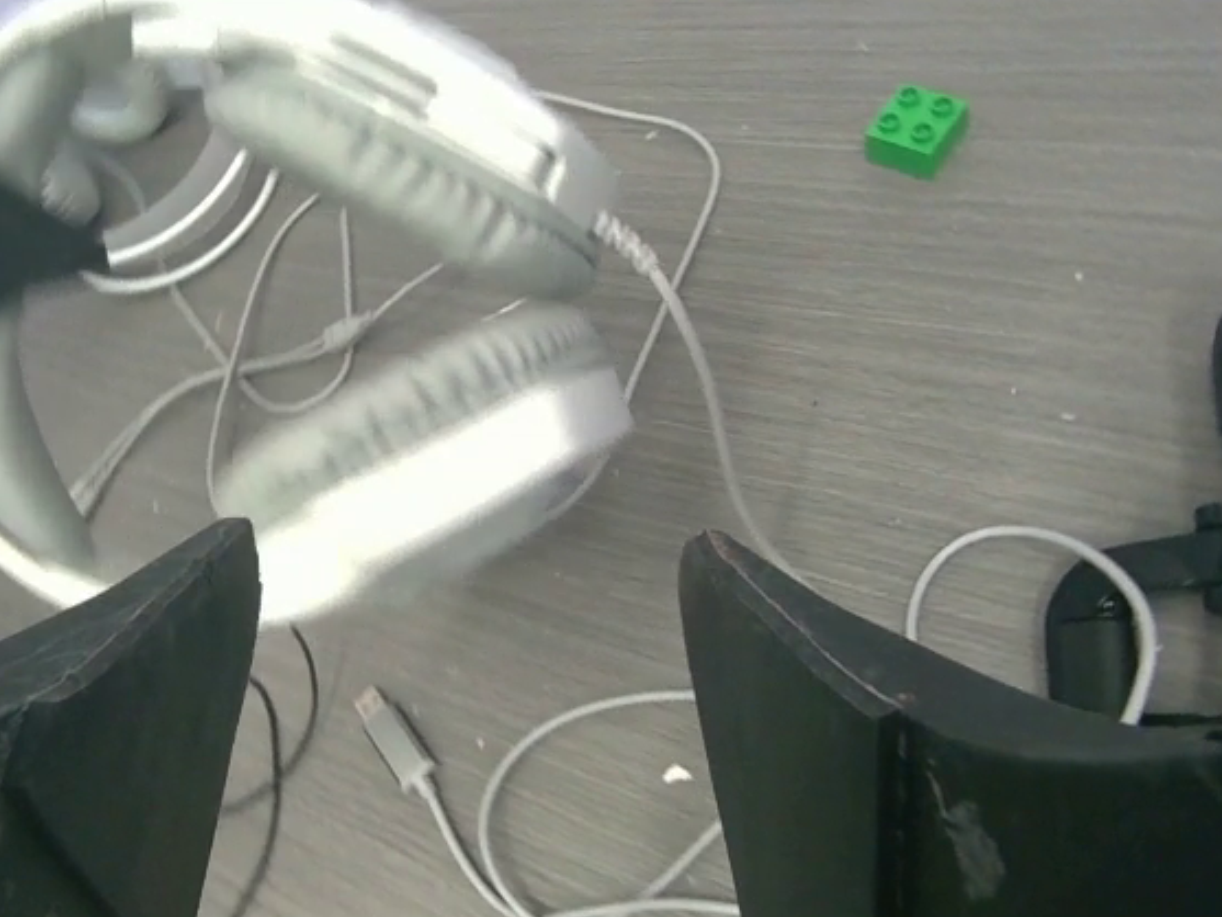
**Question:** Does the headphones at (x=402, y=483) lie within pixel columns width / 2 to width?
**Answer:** no

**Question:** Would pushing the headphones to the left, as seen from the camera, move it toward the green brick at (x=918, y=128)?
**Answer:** no

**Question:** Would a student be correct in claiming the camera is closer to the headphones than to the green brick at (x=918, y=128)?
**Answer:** yes

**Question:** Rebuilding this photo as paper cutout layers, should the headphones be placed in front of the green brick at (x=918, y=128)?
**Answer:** yes

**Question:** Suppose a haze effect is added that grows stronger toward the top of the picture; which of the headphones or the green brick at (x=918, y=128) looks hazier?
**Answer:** the green brick

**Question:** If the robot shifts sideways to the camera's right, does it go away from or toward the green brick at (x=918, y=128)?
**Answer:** toward

